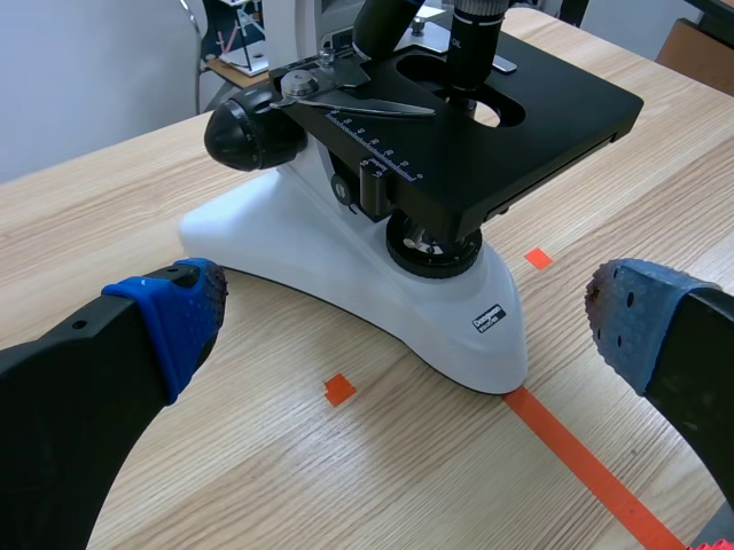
the depth at point (360, 301)?
Options: 7.8 inches | 12.9 inches | 2.8 inches | 4.7 inches
12.9 inches
Guess how far point (335, 53) is from the lens.
Options: 10.0 inches | 21.6 inches | 46.6 inches
10.0 inches
How far apart, point to point, are point (112, 429) and point (219, 55)?
Options: 53.2 inches | 257.1 inches | 24.2 inches | 116.9 inches
53.2 inches
Point (112, 429) — depth?
Options: 3.1 inches | 1.8 inches
3.1 inches
Distance of point (219, 55) from the lens?
Options: 47.6 inches | 75.2 inches
47.6 inches
what is distance of point (149, 526) to the camera
Options: 15.5 inches | 10.6 inches
10.6 inches
